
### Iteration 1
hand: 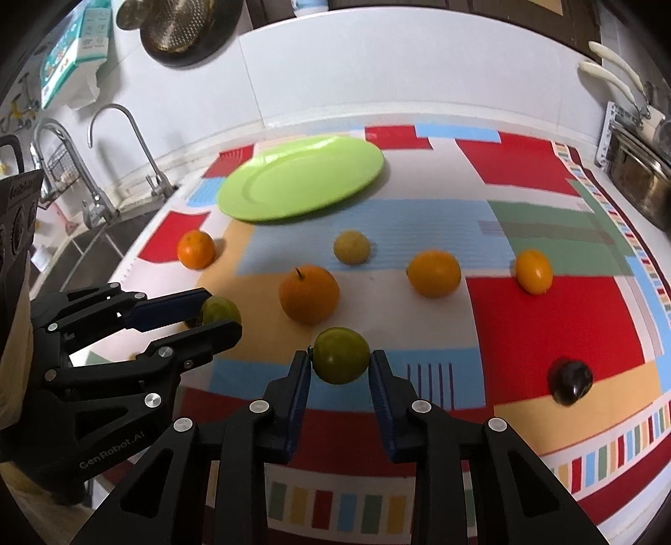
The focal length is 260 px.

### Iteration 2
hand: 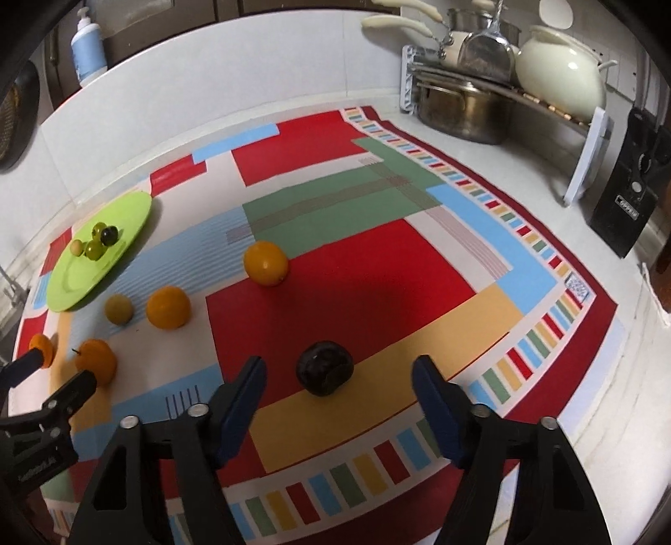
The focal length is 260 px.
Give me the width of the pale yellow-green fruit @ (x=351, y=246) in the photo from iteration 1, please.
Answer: 1.2 inches
